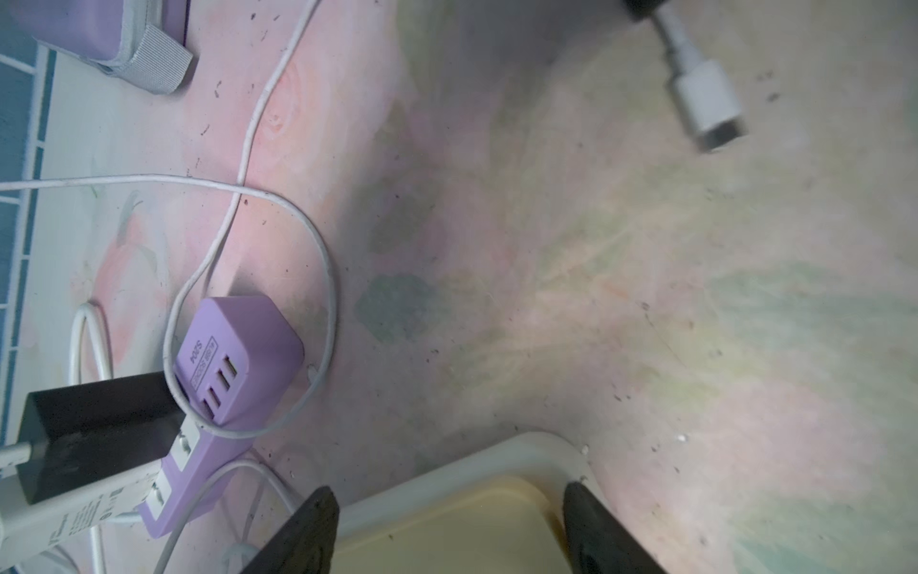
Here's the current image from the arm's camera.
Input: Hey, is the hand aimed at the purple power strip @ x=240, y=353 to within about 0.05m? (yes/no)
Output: No.
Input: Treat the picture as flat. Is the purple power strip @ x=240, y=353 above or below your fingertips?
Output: Above.
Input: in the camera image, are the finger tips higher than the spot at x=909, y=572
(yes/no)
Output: Yes.
